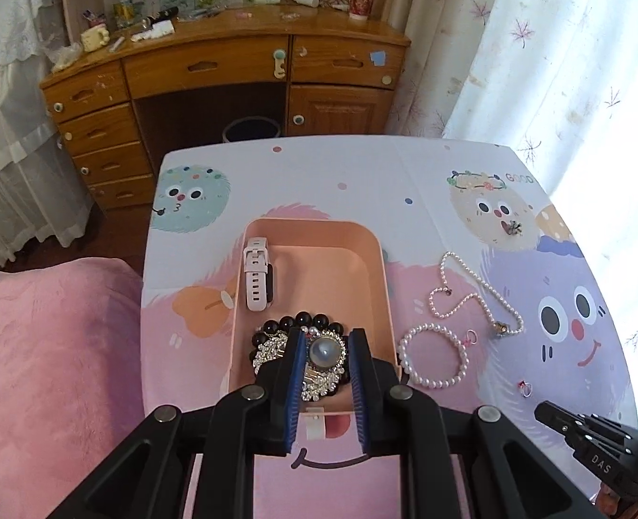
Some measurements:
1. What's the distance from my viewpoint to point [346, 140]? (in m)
0.435
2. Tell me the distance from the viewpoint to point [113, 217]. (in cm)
107.8
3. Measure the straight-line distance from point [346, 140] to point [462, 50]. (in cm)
41.2
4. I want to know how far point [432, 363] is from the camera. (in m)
0.265
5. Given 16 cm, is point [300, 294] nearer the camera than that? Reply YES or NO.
NO.
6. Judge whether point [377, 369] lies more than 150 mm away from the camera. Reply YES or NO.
NO.
